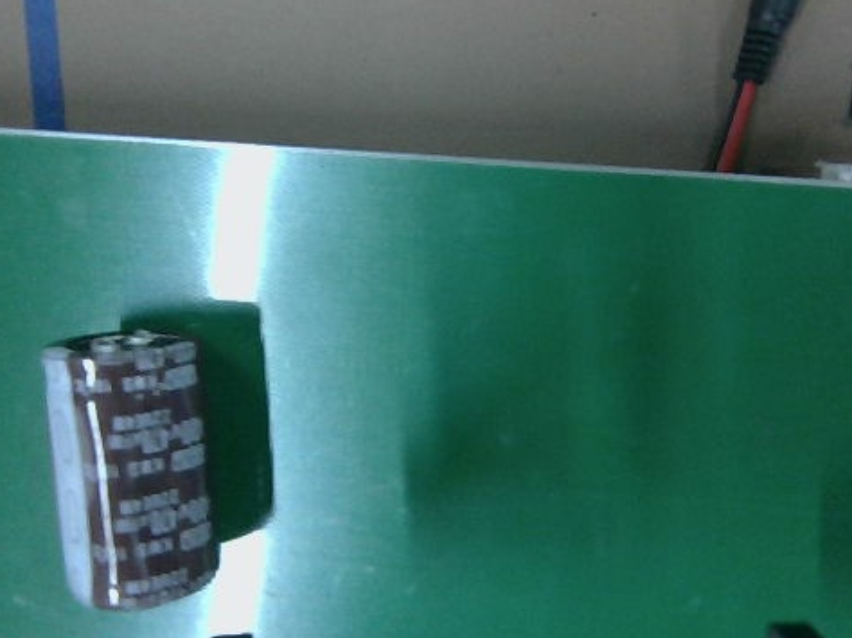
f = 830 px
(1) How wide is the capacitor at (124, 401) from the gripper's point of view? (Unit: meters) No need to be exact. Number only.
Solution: 0.03
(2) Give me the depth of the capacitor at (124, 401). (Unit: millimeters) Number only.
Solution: 167
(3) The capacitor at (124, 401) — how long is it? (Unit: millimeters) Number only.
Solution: 58
